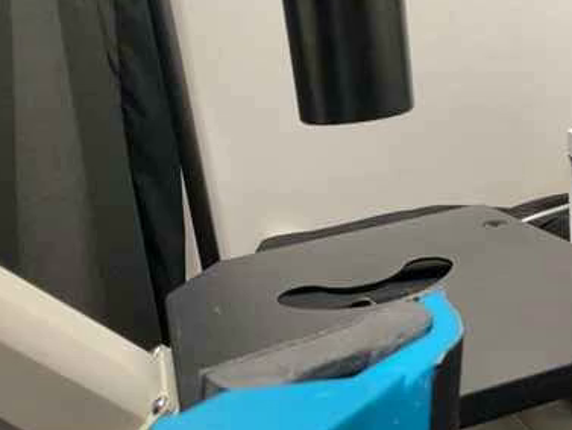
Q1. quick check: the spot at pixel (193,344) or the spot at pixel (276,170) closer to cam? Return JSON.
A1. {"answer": "spot at pixel (193,344)"}

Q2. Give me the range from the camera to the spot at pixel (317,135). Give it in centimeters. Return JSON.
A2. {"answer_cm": 104.1}

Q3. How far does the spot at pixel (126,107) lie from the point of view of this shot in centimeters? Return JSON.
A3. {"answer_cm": 103.7}

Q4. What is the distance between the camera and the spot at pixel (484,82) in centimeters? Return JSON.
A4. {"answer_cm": 99.0}

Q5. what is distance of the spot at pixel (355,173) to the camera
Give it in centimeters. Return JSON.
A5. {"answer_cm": 105.2}

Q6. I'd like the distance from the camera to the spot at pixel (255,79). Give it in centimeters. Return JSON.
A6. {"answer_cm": 102.7}

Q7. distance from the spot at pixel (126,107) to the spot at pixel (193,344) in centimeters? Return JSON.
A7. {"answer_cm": 83.1}

